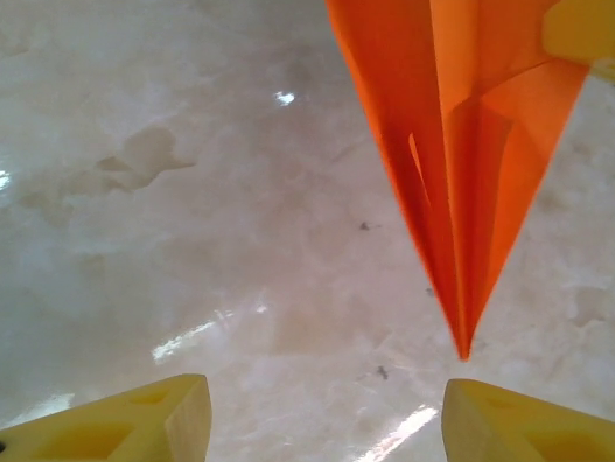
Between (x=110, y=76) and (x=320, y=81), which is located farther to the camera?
(x=320, y=81)

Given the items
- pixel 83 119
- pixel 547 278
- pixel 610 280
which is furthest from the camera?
pixel 610 280

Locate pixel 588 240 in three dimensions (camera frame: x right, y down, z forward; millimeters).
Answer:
(213, 7, 338)

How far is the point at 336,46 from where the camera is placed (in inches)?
11.63

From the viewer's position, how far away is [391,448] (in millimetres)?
239

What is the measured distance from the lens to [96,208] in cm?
21.6

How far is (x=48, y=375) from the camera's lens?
19.3cm

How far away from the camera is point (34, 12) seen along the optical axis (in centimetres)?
22.9

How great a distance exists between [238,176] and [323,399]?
0.124 meters

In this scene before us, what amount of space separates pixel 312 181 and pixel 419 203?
0.107 meters

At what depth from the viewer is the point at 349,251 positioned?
0.260 m

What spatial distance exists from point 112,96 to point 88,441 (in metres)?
0.199

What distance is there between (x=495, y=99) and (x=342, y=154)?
0.124m

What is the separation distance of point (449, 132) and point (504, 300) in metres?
0.174

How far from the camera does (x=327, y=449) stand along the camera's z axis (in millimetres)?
227

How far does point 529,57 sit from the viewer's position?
0.151 metres

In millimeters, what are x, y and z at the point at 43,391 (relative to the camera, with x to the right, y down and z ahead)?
(-108, 66, 191)

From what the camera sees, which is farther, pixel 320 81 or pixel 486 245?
pixel 320 81

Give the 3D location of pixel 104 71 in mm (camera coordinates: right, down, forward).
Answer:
(-103, -81, 235)

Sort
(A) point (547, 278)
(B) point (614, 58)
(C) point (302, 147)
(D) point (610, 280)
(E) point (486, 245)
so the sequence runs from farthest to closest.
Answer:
(D) point (610, 280) > (A) point (547, 278) > (C) point (302, 147) > (E) point (486, 245) > (B) point (614, 58)

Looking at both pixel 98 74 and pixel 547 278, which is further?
pixel 547 278

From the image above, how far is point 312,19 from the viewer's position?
0.963 ft

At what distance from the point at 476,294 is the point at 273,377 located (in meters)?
0.114
